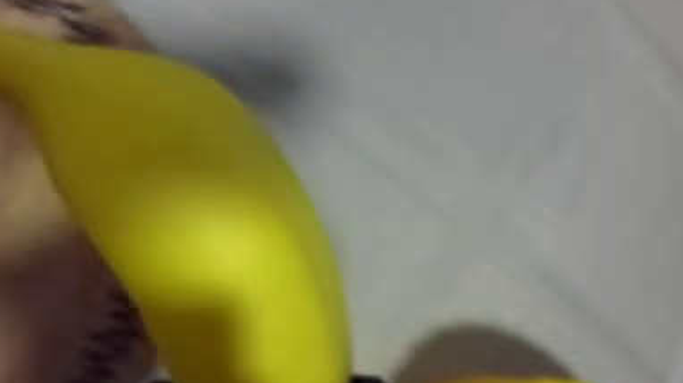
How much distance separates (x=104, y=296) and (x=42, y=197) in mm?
60

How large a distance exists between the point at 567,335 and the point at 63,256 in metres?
0.30

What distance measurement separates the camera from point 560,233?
1.378 ft

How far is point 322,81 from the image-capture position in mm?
380

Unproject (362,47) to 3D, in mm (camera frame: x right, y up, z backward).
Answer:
(12, 82, -389)

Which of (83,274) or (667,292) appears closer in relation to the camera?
(83,274)

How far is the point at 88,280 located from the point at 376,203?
0.524ft

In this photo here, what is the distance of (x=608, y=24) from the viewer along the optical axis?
44.4 centimetres

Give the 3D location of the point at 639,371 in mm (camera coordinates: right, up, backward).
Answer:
(206, -119, -435)

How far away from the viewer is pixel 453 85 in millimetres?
404

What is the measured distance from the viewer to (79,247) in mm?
330

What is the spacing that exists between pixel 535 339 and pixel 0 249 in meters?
0.31

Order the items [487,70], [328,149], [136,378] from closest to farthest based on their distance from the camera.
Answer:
1. [136,378]
2. [328,149]
3. [487,70]

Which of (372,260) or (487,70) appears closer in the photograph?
(372,260)

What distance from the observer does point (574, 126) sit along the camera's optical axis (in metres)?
0.43

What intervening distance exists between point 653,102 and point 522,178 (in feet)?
0.42

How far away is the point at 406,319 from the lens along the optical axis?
0.39m

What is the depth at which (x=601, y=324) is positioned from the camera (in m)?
0.43

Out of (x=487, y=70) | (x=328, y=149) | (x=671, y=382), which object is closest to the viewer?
(x=328, y=149)

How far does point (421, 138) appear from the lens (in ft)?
1.30

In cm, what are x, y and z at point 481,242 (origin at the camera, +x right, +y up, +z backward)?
(8.2, -2.9, -40.2)

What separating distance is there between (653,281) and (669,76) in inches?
5.81
